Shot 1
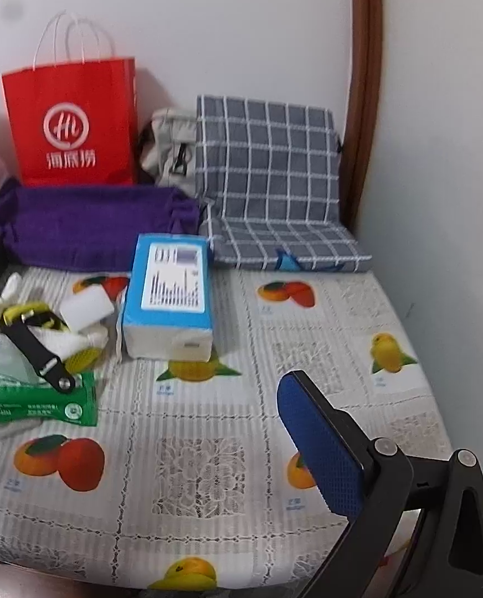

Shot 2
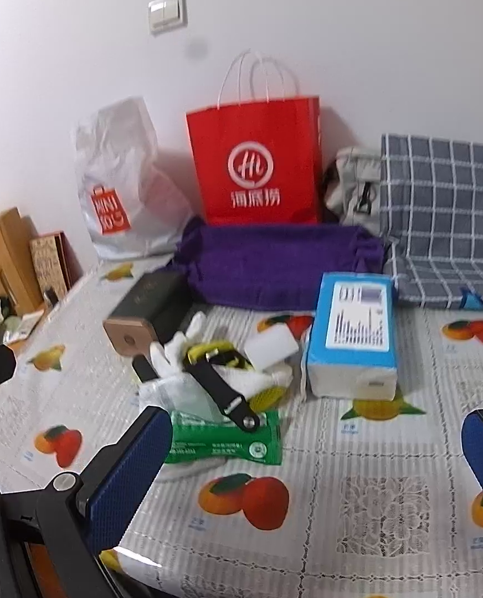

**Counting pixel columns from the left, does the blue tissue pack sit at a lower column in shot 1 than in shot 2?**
yes

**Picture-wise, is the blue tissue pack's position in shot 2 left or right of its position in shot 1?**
right

